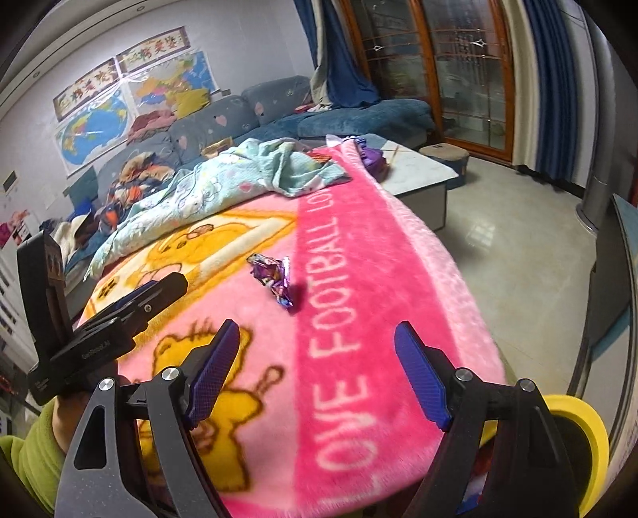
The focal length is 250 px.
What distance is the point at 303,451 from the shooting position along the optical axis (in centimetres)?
15.9

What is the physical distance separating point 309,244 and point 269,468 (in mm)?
297

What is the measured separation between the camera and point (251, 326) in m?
0.276

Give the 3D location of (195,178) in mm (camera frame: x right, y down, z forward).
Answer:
(-357, -244, 623)

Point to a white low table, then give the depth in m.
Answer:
(419, 171), 0.767 m

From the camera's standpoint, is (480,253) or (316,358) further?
(480,253)

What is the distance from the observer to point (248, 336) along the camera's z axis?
0.870 ft

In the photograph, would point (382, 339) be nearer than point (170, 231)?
Yes

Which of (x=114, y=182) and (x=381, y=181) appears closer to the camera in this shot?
(x=381, y=181)

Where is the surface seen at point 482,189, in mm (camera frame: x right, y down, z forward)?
(1101, -482, 1310)

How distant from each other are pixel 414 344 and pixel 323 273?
8.83 inches

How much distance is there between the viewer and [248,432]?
17.8 cm

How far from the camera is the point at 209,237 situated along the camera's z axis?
1.535 feet

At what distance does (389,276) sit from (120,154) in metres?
2.749

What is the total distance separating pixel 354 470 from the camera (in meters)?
0.139

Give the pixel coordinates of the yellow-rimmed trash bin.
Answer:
(590, 442)

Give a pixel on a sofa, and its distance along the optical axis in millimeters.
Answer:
(239, 116), 2233 millimeters

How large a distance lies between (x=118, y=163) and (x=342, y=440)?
2.721m

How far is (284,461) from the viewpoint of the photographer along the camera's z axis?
153 millimetres

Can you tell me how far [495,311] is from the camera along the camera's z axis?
73.1cm
